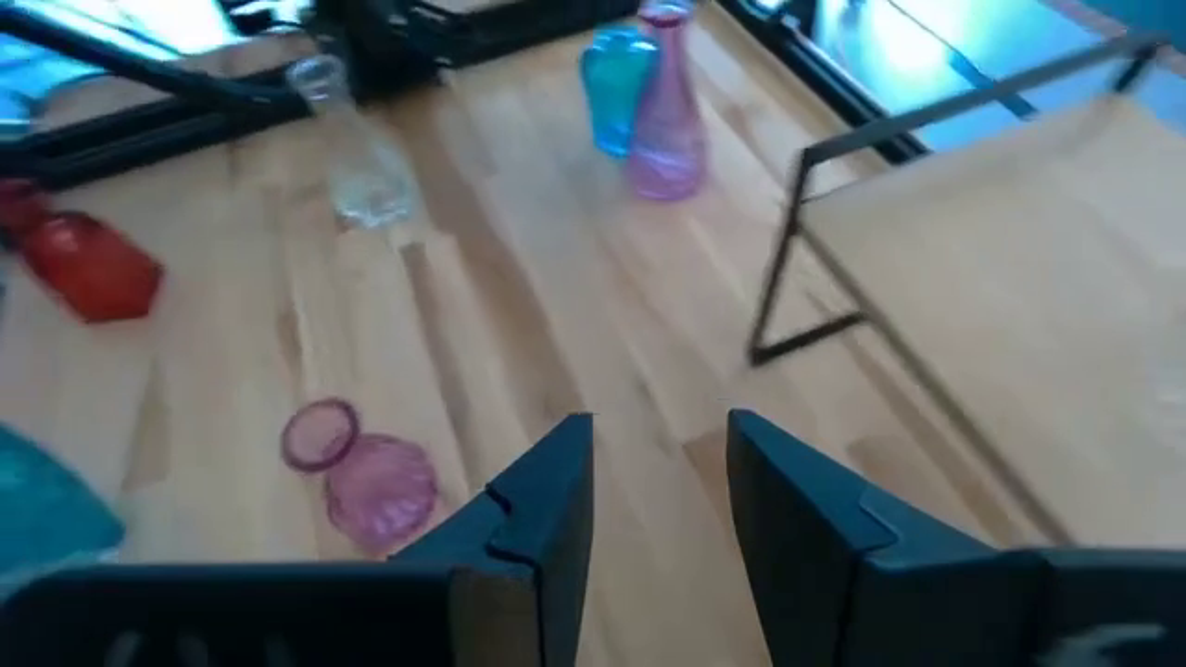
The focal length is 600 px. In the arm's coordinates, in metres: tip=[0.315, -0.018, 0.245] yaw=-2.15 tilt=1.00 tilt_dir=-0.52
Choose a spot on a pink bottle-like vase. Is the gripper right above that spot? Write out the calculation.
Pink bottle-like vase: at (664, 167)
Going straight down, the gripper lands at: (674, 660)
Offset right in the image ≈ 0.016 m
Offset up in the image ≈ 0.341 m
Image right, in the arm's axes = (cos(yaw), sin(yaw)) = (cos(-2.15), sin(-2.15)) = (-0.547, -0.837)
Image up, in the arm's axes = (-sin(yaw), cos(yaw)) = (0.837, -0.547)
Move = offset right × image right + offset up × image up = 0.016 × (-0.547, -0.837) + 0.341 × (0.837, -0.547) = (0.277, -0.200) m
New position = tip + move = (0.315, -0.018) + (0.277, -0.200) = (0.592, -0.218) m
Distance to move = √(0.277² + (-0.200)²) = 0.342 m
Lined up (within 0.02 m)? 0.342 ≥ 0.02, so no
